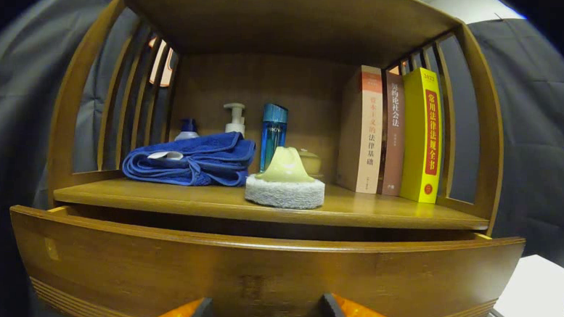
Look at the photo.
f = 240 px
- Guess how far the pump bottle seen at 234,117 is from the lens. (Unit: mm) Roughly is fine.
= 542
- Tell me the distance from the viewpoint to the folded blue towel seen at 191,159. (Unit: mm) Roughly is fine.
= 296
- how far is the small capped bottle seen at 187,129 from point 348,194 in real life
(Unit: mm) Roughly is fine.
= 390
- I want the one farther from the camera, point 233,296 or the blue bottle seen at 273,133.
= blue bottle seen at 273,133
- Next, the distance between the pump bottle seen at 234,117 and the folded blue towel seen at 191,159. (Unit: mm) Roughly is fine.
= 269
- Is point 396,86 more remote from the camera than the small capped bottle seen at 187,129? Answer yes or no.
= No.
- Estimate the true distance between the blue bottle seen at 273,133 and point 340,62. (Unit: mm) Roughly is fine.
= 323
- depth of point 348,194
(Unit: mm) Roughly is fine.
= 363
